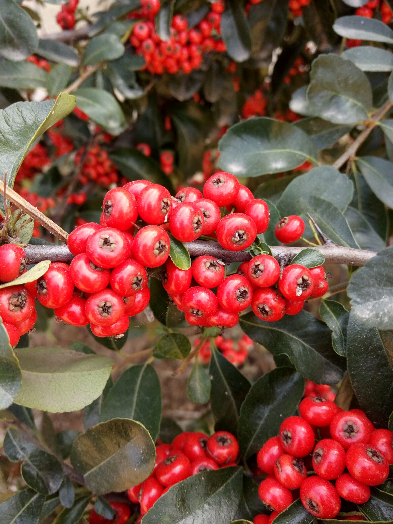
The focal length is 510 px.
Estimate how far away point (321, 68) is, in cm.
11.5
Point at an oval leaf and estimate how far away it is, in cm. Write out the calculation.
Location: (114, 455)
Endpoints: (73, 466), (154, 446)
Apparent size = √((154 − 73)² + (466 − 446)²) = 83 px
True size ≈ 1.5 cm
Depth = focal length × true size / apparent size = 510 × 1.5 / 83 = 9.2 cm
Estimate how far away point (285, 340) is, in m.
0.100
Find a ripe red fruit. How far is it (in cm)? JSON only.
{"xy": [367, 464], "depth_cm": 7.9}
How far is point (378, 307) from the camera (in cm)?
7.7
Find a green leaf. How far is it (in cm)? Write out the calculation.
Location: (298, 344)
Endpoints: (244, 315), (341, 369)
Apparent size = √((341 − 244)² + (369 − 315)²) = 111 px
True size ≈ 2.2 cm
Depth = focal length × true size / apparent size = 510 × 2.2 / 111 = 10.1 cm
